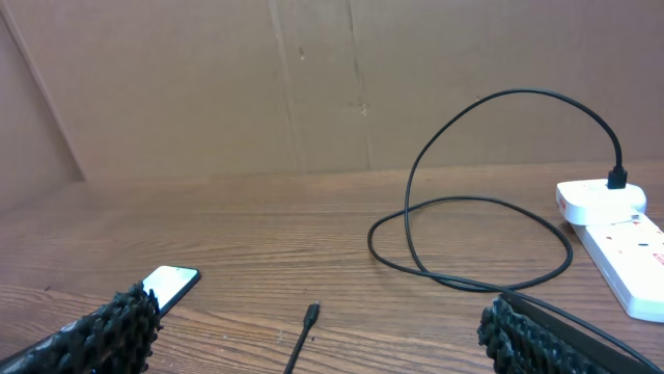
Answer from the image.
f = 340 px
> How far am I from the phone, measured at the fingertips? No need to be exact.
40 cm
